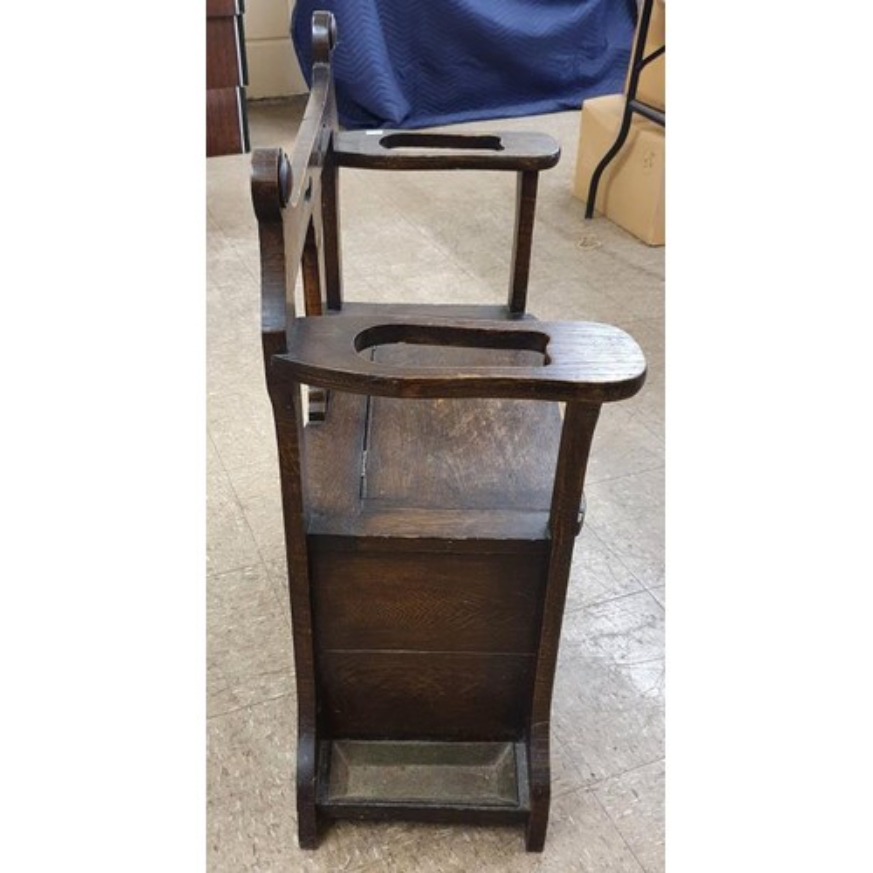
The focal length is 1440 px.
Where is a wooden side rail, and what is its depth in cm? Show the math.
Position in the image: (556, 341)
Opposite edges: (273, 358), (643, 365)
Apparent size = √((643 - 273)² + (365 - 358)²) = 370 px
True size ≈ 42.0 cm
Depth = focal length × true size / apparent size = 1440 × 42.0 / 370 = 163.5 cm
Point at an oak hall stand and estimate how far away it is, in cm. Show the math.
Position in the image: (419, 494)
Opposite edges: (322, 13), (447, 816)
Apparent size = √((447 - 322)² + (816 - 13)²) = 813 px
True size ≈ 107.4 cm
Depth = focal length × true size / apparent size = 1440 × 107.4 / 813 = 190.2 cm
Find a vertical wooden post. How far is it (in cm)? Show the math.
Position in the image: (301, 599)
Opposite edges: (287, 383), (311, 847)
Apparent size = √((311 - 287)² + (847 - 383)²) = 465 px
True size ≈ 58.0 cm
Depth = focal length × true size / apparent size = 1440 × 58.0 / 465 = 179.6 cm
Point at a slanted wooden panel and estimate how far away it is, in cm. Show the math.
Position in the image: (425, 695)
Opposite edges: (322, 694), (529, 697)
Apparent size = √((529 - 322)² + (697 - 694)²) = 207 px
True size ≈ 28.5 cm
Depth = focal length × true size / apparent size = 1440 × 28.5 / 207 = 198.3 cm
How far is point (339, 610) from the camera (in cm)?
187.7
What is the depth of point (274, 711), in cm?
217.3
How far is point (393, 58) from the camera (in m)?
4.633
